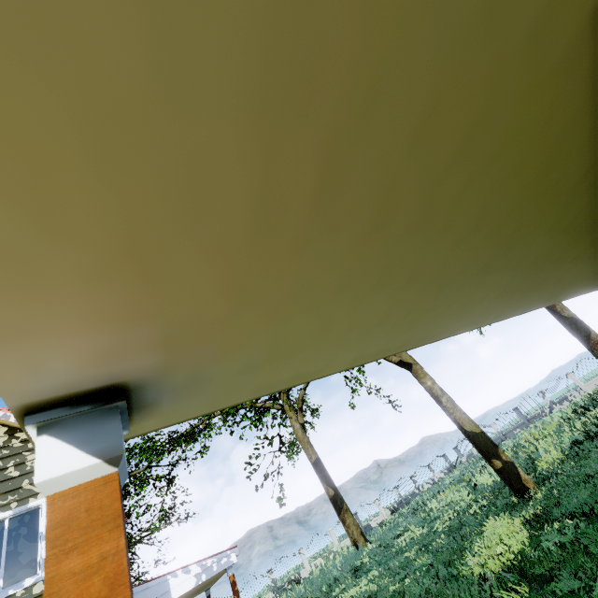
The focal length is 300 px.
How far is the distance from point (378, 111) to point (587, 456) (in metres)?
15.2

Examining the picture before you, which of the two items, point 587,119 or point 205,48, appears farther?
point 587,119

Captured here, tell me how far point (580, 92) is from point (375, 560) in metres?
21.7

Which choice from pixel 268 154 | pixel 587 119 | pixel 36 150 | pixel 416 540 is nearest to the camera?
pixel 36 150

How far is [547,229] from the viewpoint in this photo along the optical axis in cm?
140

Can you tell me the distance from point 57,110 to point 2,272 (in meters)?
0.27

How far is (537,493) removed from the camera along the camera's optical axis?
9602 mm

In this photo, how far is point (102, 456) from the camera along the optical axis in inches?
27.1

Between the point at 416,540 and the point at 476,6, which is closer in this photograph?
the point at 476,6

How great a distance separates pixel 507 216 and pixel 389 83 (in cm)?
85

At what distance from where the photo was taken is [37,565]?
558 centimetres

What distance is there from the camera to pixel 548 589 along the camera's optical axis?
5047 mm

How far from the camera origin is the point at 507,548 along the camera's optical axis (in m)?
6.87

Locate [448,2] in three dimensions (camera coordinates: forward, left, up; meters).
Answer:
(0.49, -0.24, 0.48)

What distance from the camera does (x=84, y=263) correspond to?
0.51 meters

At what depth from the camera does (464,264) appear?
125cm

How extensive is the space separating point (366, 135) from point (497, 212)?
74 cm

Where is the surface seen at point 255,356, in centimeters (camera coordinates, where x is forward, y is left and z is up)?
(99, 14, -19)

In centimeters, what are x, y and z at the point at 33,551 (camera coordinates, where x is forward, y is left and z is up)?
(571, 507, -482)

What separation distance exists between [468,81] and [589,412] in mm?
22643

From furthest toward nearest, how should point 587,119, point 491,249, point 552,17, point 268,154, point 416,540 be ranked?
point 416,540
point 491,249
point 587,119
point 552,17
point 268,154

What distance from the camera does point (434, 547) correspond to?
1102 cm

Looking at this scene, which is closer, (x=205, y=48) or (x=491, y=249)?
(x=205, y=48)
